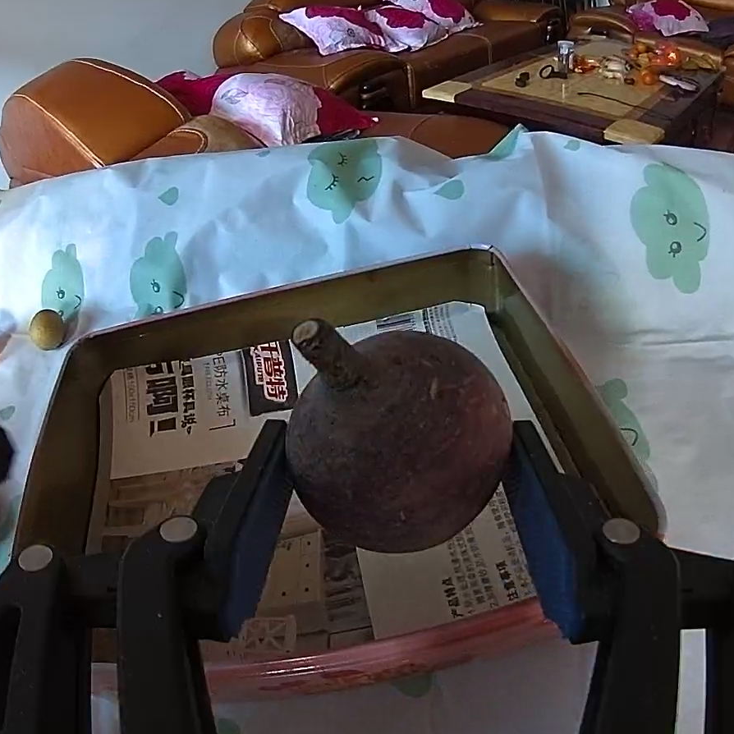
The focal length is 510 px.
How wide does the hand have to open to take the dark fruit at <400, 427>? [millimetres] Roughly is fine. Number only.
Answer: 46
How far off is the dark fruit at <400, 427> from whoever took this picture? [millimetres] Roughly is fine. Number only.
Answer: 91
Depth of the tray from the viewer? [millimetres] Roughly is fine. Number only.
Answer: 158
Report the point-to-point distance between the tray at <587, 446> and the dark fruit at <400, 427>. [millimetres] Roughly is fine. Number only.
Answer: 97
